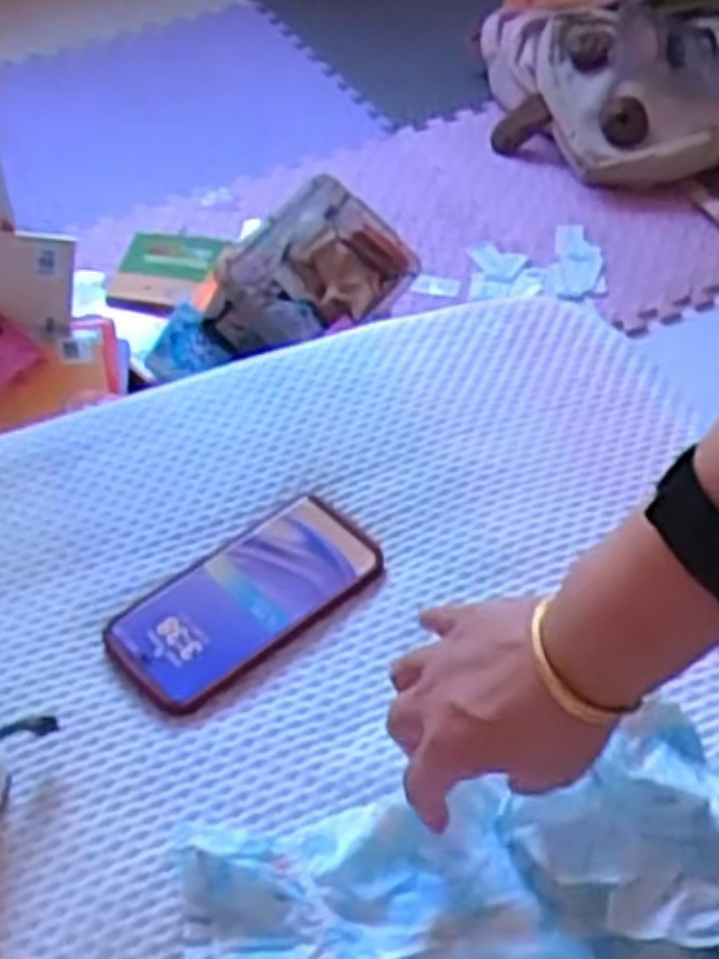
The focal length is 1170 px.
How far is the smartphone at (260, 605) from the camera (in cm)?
71.4
